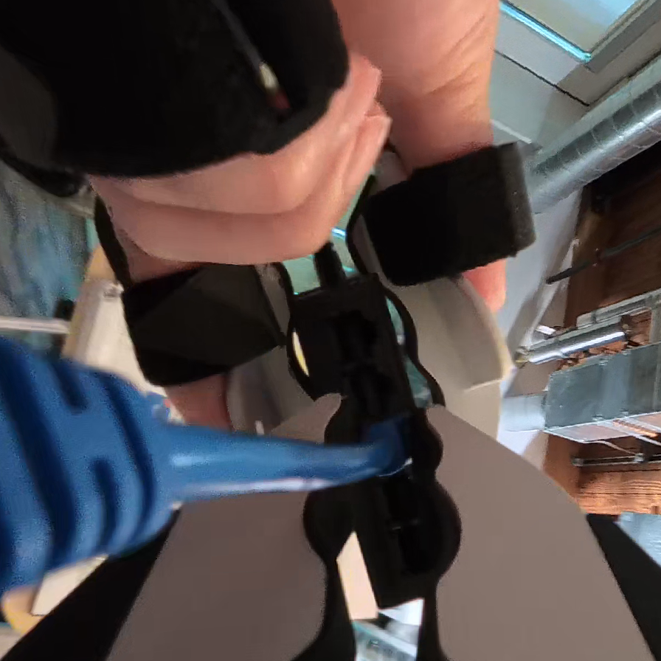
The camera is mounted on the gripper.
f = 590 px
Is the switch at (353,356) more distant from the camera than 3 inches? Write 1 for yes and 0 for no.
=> 1
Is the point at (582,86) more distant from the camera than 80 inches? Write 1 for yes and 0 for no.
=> 1
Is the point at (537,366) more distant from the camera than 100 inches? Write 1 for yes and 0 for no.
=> 1
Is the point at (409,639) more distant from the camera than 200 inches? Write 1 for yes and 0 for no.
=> 0
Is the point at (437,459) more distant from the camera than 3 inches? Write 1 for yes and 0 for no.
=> 1
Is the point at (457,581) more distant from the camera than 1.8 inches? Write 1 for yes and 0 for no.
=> 1
